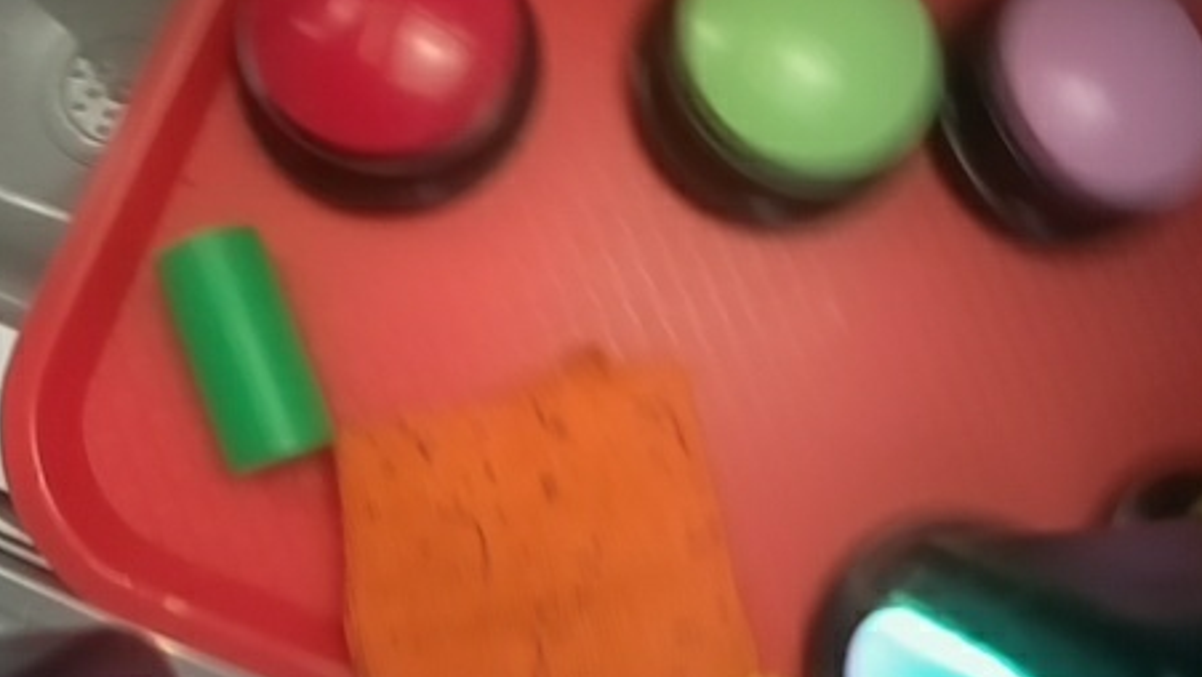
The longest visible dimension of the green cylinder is 6.1 cm.
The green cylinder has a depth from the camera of 22.0 cm.
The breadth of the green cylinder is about 2.8 cm.
